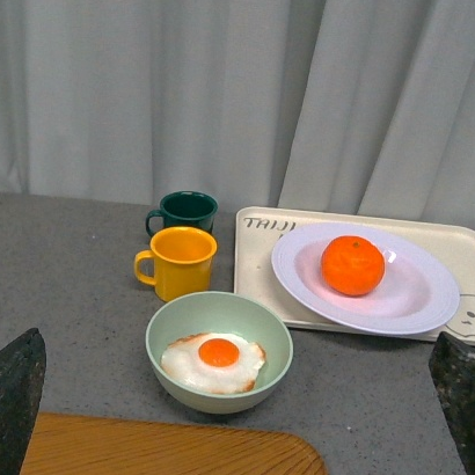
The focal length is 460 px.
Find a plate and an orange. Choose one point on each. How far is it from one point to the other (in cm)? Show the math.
Plate: at (415, 298), depth ≈ 57.8 cm
Orange: at (352, 265), depth ≈ 54.4 cm
Gap across the image ≈ 10.0 cm
Depth gap = 57.8 − 54.4 = 3.4 cm
Total distance = √(gap across the image² + depth gap²) = √(10.0² + 3.4²) = 10.6 cm
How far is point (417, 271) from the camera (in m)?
0.62
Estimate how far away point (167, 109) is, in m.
0.68
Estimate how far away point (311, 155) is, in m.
0.68
